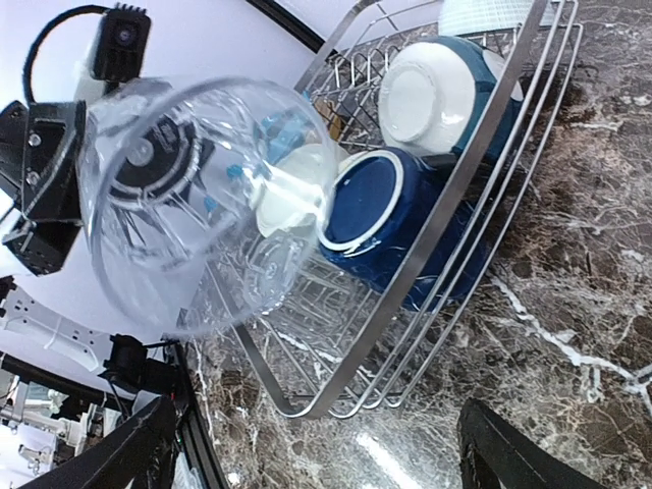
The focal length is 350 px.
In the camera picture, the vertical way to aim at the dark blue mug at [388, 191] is up.
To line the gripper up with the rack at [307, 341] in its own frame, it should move 1 centimeter left and 16 centimeters down.
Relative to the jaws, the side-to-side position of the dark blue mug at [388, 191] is 4 centimeters right.
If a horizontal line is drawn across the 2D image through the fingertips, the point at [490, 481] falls below it.
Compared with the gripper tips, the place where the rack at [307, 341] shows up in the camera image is higher.
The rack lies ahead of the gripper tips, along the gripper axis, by 22 centimeters.
